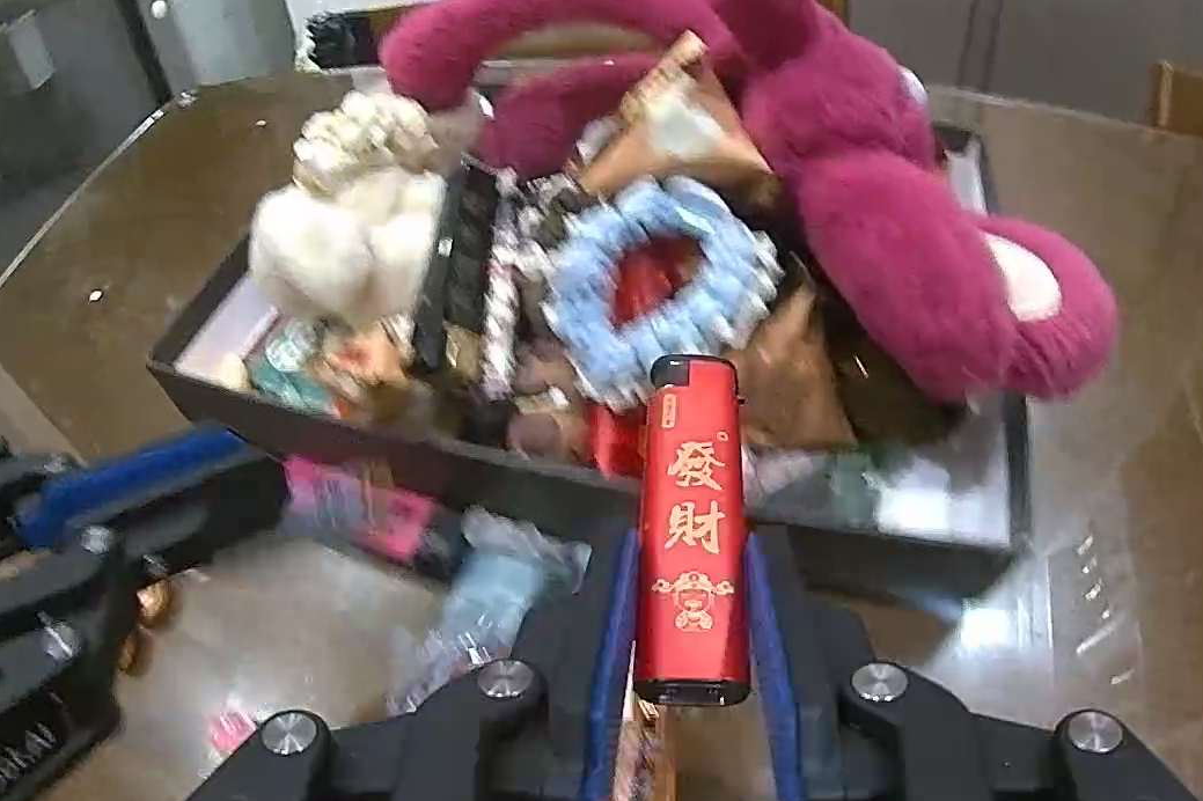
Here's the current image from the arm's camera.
1. Quick check: width of the red lighter at (691, 517)?
1.9 cm
2. Measure the straight-line distance from the red lighter at (691, 517) to the magenta plush toy at (975, 303).
(A) 13.2 cm (B) 19.9 cm (C) 8.8 cm (D) 29.9 cm
(C) 8.8 cm
